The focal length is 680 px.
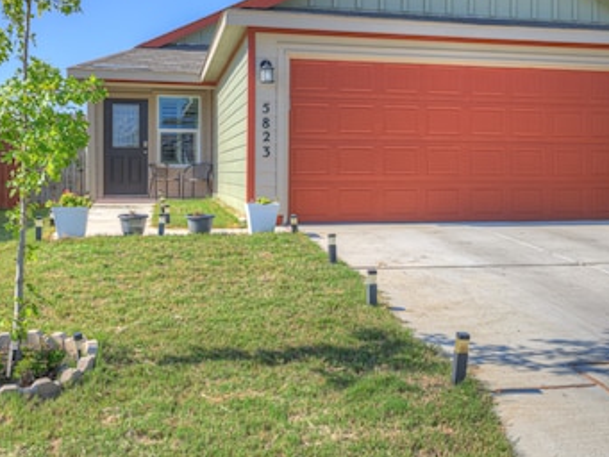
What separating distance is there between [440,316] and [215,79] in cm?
1165

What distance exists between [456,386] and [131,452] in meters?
1.86

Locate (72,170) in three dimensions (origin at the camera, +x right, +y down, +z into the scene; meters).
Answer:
(-5.77, -1.49, 17.75)

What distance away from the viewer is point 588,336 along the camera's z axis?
16.8ft

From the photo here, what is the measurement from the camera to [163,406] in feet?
12.9

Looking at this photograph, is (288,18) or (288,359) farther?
(288,18)

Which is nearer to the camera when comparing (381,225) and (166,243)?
(166,243)

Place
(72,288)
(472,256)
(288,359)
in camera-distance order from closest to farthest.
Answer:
(288,359)
(72,288)
(472,256)

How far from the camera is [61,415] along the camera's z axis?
3896 mm

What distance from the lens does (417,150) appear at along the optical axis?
10894 mm

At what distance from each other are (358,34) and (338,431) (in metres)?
8.10

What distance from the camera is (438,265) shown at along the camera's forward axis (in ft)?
25.4

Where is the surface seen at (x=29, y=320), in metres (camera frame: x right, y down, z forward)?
(-1.94, 0.64, 5.15)

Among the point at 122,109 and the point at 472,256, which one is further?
the point at 122,109

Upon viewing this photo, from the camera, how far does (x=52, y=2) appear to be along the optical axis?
465 cm

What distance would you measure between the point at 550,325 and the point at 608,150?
700 cm

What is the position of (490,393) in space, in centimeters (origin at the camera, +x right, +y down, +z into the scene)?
(110, 98, 401)

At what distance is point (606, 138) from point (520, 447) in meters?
9.26

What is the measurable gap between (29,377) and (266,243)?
175 inches

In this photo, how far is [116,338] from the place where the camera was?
517 centimetres

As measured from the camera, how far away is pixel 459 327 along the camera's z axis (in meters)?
5.41

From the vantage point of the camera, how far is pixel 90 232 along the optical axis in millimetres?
10433

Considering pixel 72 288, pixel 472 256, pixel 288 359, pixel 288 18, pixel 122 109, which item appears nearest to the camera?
pixel 288 359
